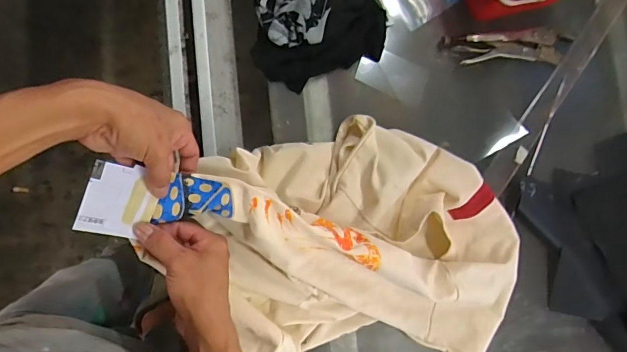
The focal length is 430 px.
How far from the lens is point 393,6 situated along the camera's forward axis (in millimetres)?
612

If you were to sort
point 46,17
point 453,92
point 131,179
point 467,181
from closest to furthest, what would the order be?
1. point 131,179
2. point 467,181
3. point 453,92
4. point 46,17

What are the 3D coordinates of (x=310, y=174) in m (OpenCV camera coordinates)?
(-0.004, -0.002, 0.558)

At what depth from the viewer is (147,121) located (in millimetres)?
368

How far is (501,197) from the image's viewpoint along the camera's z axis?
23.75 inches

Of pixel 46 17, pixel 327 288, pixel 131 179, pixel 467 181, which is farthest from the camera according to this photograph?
pixel 46 17

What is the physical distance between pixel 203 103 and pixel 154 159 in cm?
16.3

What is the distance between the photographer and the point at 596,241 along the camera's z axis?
0.603 meters

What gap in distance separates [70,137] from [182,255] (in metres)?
0.142

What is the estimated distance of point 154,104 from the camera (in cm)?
38.3

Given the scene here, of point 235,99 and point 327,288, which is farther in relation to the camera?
point 235,99

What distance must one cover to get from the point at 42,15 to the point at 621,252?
1.480 meters

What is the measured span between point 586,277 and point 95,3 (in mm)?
1361

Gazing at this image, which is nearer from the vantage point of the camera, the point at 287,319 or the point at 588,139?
the point at 287,319

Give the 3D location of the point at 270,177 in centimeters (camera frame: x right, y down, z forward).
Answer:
(-5.6, 0.1, 55.3)

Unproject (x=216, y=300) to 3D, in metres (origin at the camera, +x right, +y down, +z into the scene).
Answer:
(-0.091, 0.117, 0.396)

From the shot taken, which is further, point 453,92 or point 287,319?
point 453,92

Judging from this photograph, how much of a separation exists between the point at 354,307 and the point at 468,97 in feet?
1.120

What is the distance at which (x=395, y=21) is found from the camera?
61.2 cm

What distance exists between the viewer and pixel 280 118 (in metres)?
0.579

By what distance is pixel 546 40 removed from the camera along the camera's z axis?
0.635m

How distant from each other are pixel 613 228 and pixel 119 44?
1.253m

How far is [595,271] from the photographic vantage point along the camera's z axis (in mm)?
600
